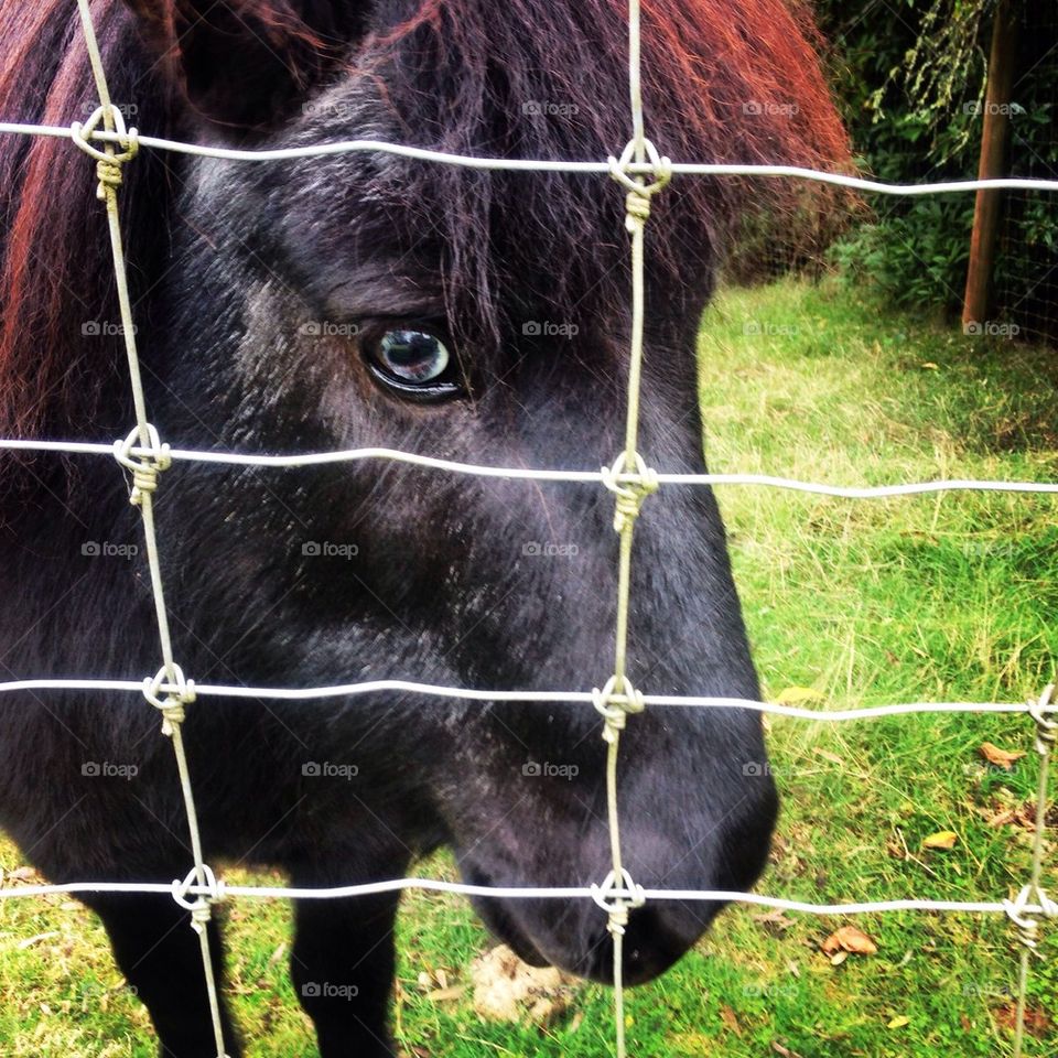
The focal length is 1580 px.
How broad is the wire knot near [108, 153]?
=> 2.3 centimeters
